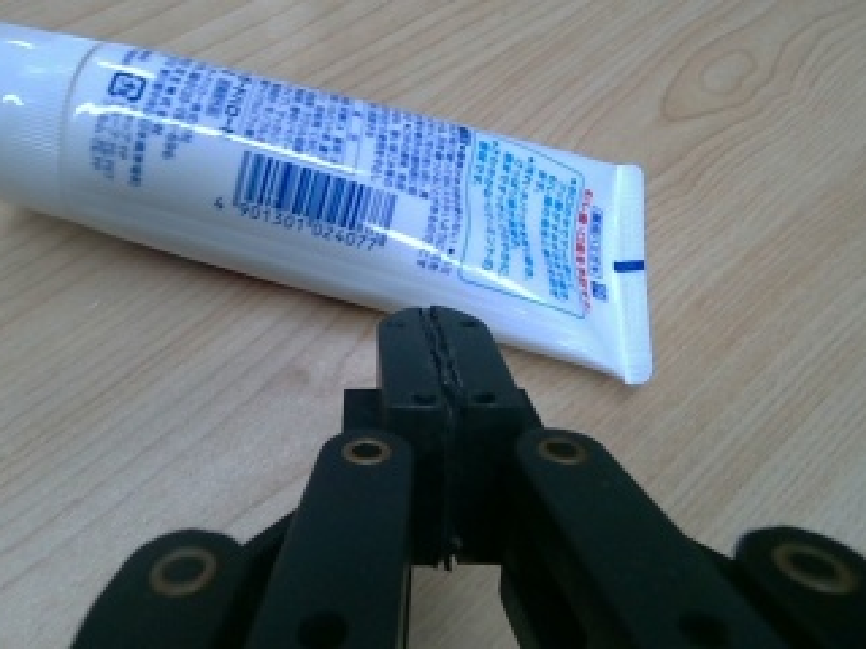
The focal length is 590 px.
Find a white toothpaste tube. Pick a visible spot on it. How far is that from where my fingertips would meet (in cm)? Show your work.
Where the fingertips would meet: at (415, 363), depth: about 11.4 cm
White toothpaste tube: at (328, 193), depth: about 12.0 cm
Forward = object depth - fingertip depth = 12.0 - 11.4 = 0.6 cm
Right of the fingertips: about -1.7 cm
Down from the fingertips: about -3.4 cm
Total distance = sqrt(forward^2 + right^2 + down^2) = sqrt(0.6^2 + (-1.7)^2 + (-3.4)^2) = 3.8 cm
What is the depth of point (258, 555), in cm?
6.1
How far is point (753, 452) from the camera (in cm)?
13.4
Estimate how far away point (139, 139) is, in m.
0.112
